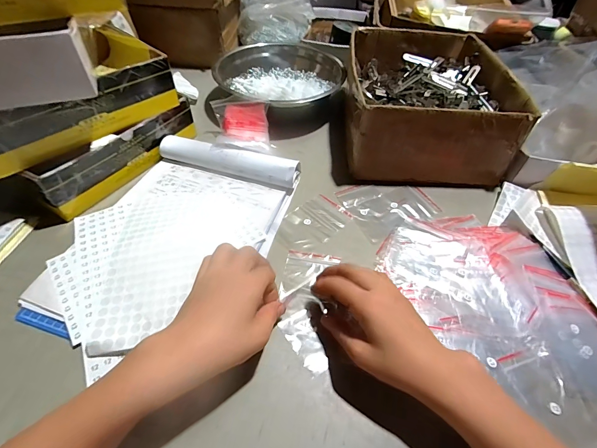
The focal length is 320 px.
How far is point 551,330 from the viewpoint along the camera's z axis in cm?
34.8

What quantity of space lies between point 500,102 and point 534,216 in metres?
0.204

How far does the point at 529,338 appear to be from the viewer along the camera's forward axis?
13.60 inches

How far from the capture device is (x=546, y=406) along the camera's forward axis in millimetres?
308

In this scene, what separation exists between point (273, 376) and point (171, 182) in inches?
12.40

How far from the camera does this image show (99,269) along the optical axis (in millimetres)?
387

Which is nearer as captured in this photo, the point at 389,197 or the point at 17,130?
the point at 17,130

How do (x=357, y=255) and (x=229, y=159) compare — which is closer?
(x=357, y=255)

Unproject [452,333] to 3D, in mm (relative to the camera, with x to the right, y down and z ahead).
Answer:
(171, 121, 351)

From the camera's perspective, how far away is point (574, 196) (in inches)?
20.01

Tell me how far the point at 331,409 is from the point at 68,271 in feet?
1.086

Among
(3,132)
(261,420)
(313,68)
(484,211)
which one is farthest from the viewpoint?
(313,68)

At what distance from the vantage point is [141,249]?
383 millimetres

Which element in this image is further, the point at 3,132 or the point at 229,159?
the point at 229,159

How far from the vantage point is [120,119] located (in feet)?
1.456

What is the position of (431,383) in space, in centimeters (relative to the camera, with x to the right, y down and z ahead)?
(10.9, 13.0, 26.0)

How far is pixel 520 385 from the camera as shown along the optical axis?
32.1 cm

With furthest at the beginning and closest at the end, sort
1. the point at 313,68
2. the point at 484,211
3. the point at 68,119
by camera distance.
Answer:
the point at 313,68 → the point at 484,211 → the point at 68,119

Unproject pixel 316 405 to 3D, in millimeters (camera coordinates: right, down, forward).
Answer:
(18, 173, 307)

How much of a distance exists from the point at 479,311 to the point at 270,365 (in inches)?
9.69

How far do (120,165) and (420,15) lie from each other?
2.282 feet

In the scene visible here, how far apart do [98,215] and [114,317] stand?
16.8cm

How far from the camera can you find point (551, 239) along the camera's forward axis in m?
0.432
